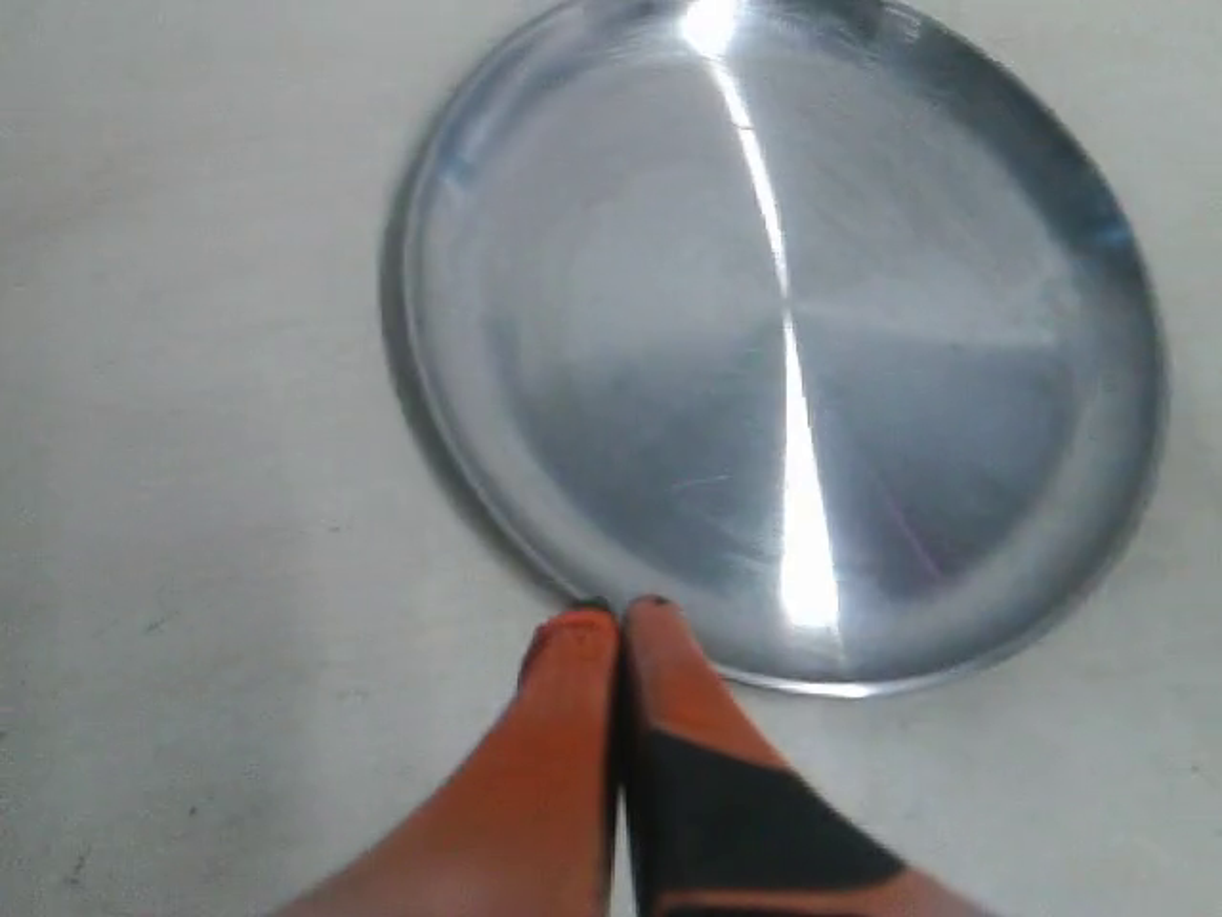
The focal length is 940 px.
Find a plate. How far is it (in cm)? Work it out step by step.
Pixel: (631, 344)
Endpoints: (388, 348), (1161, 348)
Size in the image = 1161 − 388 = 773 px
Physical size ≈ 25.4 cm
Depth = focal length × physical size / size in the image = 940 × 25.4 / 773 = 30.9 cm
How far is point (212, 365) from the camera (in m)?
0.275
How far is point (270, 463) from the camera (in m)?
0.269
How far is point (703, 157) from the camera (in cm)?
32.2
